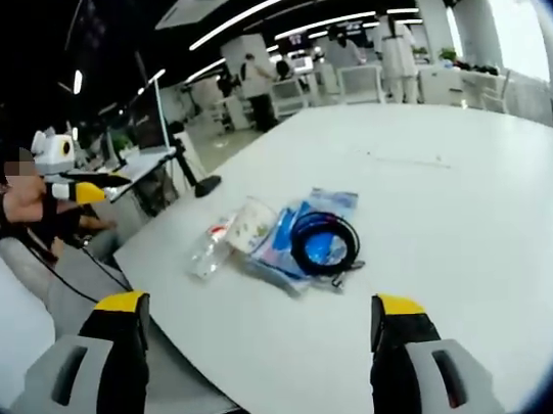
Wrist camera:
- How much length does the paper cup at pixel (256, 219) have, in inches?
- Around 3.3 in.
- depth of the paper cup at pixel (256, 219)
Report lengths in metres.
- Around 0.343 m.
